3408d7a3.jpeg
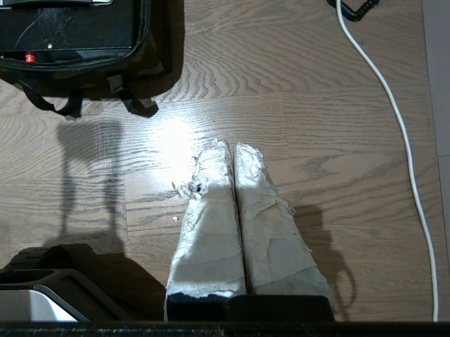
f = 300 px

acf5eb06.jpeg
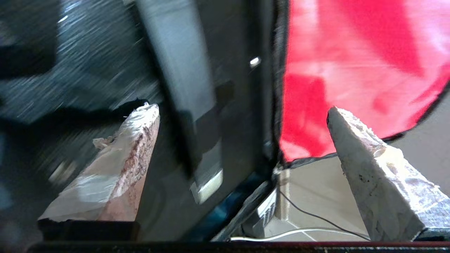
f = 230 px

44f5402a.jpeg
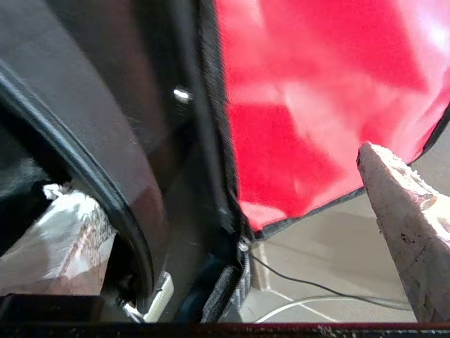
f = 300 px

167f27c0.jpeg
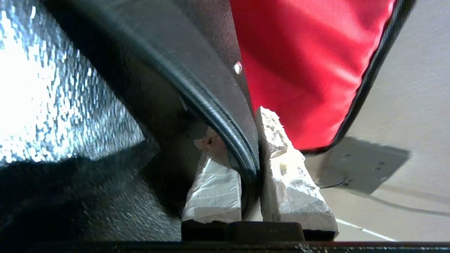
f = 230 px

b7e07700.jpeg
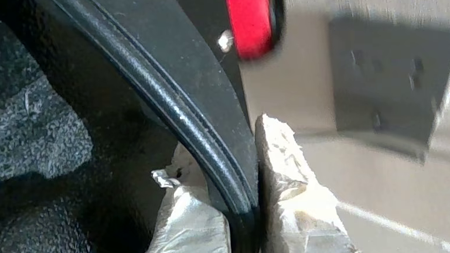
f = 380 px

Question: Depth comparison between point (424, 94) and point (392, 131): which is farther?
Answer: point (392, 131)

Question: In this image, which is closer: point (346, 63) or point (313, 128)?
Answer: point (346, 63)

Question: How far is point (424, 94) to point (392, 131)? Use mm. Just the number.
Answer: 66

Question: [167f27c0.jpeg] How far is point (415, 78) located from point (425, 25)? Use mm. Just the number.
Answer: 54

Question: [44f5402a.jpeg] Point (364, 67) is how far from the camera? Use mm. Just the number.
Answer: 180

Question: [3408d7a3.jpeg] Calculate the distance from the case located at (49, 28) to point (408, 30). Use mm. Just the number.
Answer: 645

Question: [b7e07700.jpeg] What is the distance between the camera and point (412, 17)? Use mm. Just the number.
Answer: 252

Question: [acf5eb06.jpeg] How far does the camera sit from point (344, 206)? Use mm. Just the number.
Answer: 480

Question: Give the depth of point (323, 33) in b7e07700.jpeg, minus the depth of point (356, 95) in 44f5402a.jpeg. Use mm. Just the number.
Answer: 108

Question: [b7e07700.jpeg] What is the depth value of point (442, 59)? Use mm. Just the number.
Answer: 267

